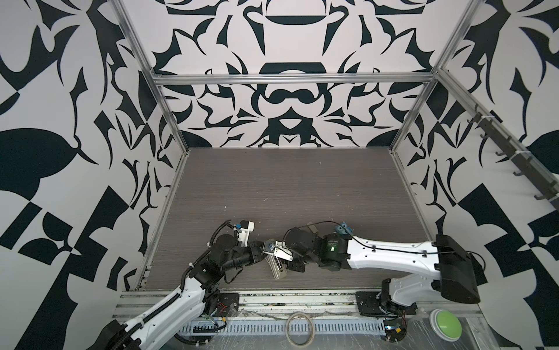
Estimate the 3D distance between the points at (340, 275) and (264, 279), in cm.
28.3
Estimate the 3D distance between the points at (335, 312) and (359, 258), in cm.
37.0
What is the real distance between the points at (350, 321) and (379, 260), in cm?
39.0
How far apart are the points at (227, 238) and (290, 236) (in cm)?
20.2
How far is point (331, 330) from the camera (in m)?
0.714
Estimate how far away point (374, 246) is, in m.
0.500
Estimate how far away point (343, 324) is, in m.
0.723
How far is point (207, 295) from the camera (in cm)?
61.5
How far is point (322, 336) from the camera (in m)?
0.700
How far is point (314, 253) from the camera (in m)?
0.560
